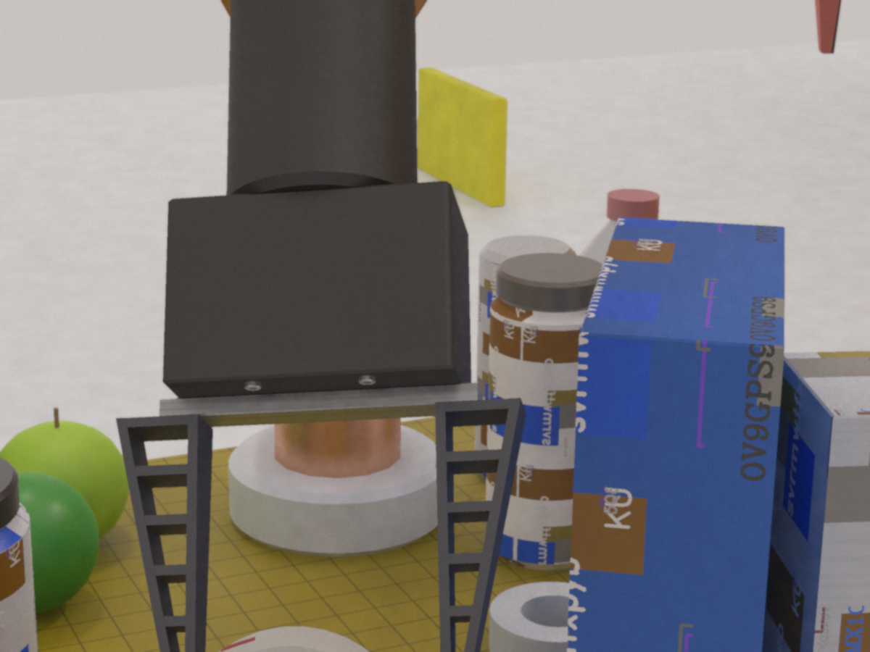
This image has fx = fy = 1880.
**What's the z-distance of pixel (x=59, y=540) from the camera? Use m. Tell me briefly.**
About 0.862 m.

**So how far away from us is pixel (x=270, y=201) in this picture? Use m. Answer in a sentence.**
The depth is 0.562 m.

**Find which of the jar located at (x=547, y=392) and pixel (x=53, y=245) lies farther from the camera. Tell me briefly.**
Farther: pixel (x=53, y=245)

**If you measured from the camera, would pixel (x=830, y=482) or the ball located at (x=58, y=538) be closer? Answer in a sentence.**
Pixel (x=830, y=482) is in front.

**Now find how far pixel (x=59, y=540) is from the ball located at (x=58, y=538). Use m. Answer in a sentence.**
They're about 0.001 m apart.

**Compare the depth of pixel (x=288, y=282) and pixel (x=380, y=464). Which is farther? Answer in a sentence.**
Pixel (x=380, y=464) is further.

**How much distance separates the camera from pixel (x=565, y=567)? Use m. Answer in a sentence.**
It's 0.945 m away.

